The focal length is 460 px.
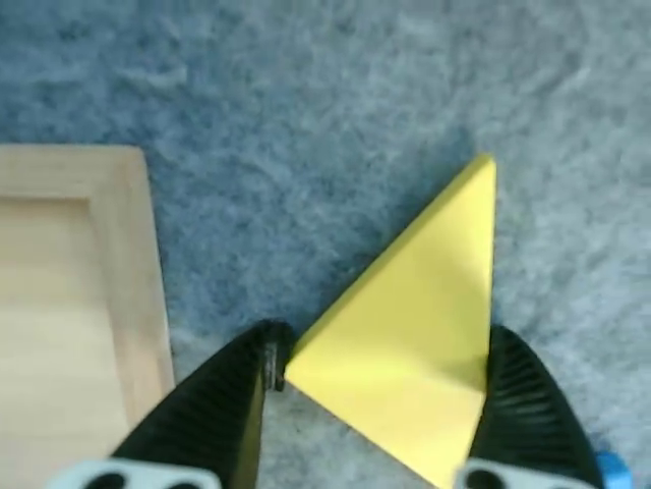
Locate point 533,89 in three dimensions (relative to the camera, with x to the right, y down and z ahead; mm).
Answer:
(40, -32, 94)

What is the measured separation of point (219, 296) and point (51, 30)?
66 mm

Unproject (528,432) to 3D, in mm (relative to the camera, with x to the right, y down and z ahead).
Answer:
(34, 33, 82)

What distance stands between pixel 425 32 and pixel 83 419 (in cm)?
13.0

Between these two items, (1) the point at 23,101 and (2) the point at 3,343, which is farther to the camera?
(2) the point at 3,343

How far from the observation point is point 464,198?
0.308 feet

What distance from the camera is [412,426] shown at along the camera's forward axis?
4.46 inches

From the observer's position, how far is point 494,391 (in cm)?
9.2

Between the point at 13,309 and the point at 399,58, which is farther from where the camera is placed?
the point at 13,309

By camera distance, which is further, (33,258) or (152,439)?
(33,258)

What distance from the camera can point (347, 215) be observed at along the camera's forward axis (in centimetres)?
10.5

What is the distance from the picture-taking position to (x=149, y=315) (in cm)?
10.9

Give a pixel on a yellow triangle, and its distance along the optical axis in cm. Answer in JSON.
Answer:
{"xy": [418, 326], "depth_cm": 10.4}

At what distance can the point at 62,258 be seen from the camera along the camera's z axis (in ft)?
0.356

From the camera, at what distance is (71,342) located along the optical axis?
0.384 feet

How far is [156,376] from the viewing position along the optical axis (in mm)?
114

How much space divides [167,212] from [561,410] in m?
0.092

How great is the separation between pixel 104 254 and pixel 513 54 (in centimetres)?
9.6
